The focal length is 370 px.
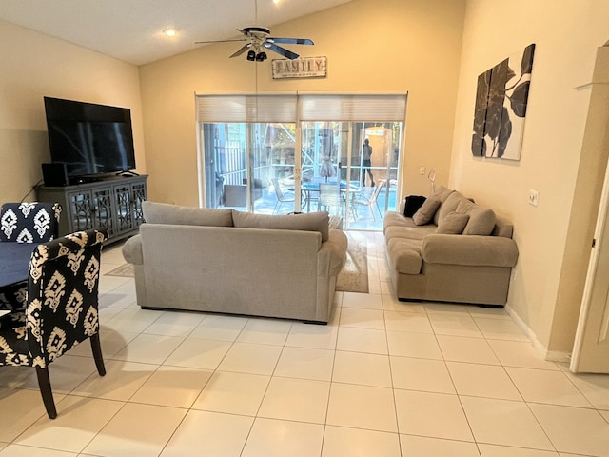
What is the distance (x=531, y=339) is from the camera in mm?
2920

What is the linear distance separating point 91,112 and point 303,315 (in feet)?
13.6

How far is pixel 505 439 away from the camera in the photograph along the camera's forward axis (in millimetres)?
1945

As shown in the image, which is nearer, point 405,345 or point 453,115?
point 405,345

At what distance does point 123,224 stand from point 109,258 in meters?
0.77

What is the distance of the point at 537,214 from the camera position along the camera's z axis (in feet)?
9.75

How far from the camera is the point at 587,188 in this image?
2.41 m

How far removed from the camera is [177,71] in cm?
648

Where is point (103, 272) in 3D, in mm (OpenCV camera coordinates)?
(-2375, 522, 4410)

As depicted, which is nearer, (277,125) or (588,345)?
(588,345)

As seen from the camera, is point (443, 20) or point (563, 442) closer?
point (563, 442)

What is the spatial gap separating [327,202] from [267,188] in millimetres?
1160

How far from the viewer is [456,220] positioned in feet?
12.3

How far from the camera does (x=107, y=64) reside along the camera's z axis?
5.69m

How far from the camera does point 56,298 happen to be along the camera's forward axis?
199cm

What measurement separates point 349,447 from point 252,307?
152cm

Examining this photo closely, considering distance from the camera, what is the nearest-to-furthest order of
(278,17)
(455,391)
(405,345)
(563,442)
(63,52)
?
(563,442)
(455,391)
(405,345)
(63,52)
(278,17)

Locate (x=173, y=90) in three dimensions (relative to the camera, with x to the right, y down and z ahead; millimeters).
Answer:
(-2293, -2410, 6551)

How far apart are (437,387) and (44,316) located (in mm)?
2292

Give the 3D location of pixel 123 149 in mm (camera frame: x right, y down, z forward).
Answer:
(-2775, -1217, 5723)

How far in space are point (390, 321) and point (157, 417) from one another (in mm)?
1968

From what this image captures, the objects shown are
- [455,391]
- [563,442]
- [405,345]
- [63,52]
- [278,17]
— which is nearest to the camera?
[563,442]

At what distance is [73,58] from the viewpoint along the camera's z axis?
5012 millimetres
